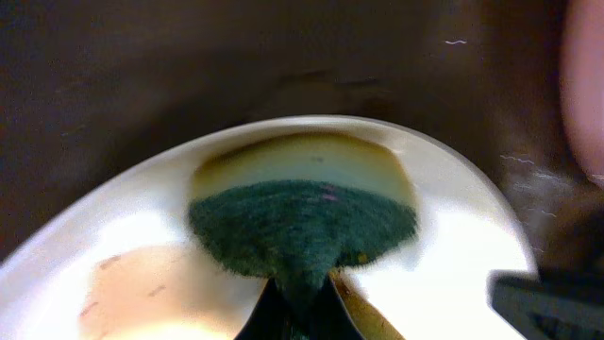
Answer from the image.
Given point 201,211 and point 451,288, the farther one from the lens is point 451,288.
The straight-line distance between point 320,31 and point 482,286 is 11.6 centimetres.
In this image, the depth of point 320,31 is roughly 9.8 centimetres.
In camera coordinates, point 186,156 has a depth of 8.8 centimetres.
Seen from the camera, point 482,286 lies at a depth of 12.2 centimetres.
